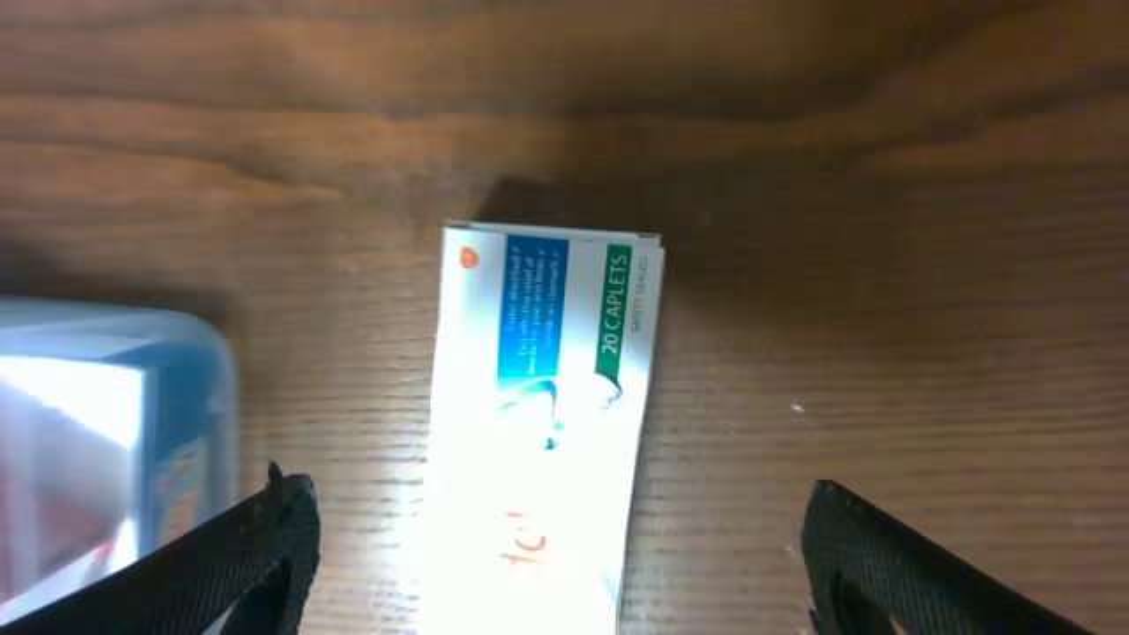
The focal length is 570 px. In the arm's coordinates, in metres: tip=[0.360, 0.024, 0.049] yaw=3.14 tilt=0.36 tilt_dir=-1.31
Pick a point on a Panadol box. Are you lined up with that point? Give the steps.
Panadol box: at (542, 362)
Going straight down, the gripper lands at: (581, 422)
Gap right in the image ≈ -0.006 m
Gap up in the image ≈ 0.022 m
Image right, in the arm's axes = (cos(yaw), sin(yaw)) = (cos(3.14), sin(3.14)) = (-1.000, 0.002)
Image up, in the arm's axes = (-sin(yaw), cos(yaw)) = (-0.002, -1.000)
Move = gap right × image right + gap up × image up = -0.006 × (-1.000, 0.002) + 0.022 × (-0.002, -1.000) = (0.006, -0.022) m
New position = tip + move = (0.360, 0.024) + (0.006, -0.022) = (0.366, 0.002) m
Distance to move = √(0.006² + (-0.022)²) = 0.023 m
Lined up (within 0.02 m)? 0.023 ≥ 0.02, so no
